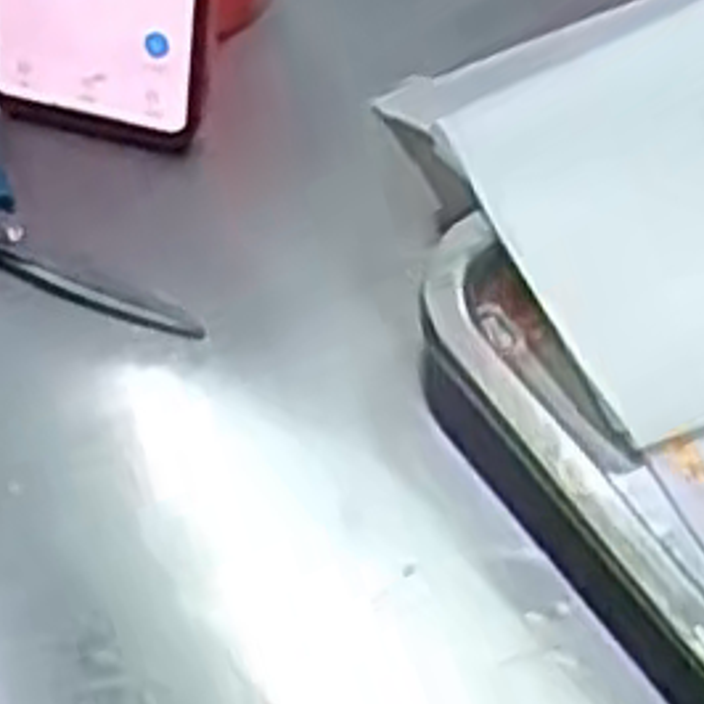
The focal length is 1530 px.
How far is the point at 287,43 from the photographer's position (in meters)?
0.572

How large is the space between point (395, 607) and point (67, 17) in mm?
229

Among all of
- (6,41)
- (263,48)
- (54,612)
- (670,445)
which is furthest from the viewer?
(263,48)

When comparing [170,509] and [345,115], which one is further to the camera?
[345,115]

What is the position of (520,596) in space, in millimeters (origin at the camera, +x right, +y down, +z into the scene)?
(44, 65, 413)

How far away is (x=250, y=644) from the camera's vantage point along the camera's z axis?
0.394m

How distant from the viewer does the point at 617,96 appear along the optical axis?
0.493m

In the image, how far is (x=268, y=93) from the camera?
0.543 m

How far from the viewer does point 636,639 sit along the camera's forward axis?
15.75 inches

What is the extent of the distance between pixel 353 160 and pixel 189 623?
0.637 ft

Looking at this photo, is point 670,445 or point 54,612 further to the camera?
point 670,445

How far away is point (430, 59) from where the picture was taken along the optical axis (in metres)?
0.571

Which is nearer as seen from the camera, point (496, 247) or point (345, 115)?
point (496, 247)

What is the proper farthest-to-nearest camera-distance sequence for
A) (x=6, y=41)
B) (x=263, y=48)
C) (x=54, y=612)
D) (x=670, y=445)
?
(x=263, y=48), (x=6, y=41), (x=670, y=445), (x=54, y=612)

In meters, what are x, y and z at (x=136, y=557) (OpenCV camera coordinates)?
(-0.058, 0.055, 0.407)

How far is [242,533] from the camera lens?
0.417 meters

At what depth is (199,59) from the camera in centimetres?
50.1

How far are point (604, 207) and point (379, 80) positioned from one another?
11.9 cm

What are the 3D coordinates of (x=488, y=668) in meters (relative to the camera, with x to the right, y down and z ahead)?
(0.034, 0.080, 0.394)

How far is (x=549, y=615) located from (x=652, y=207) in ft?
0.443

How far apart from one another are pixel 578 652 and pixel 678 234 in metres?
0.136

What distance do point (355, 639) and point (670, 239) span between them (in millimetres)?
160

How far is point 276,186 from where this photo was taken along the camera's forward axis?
20.15 inches
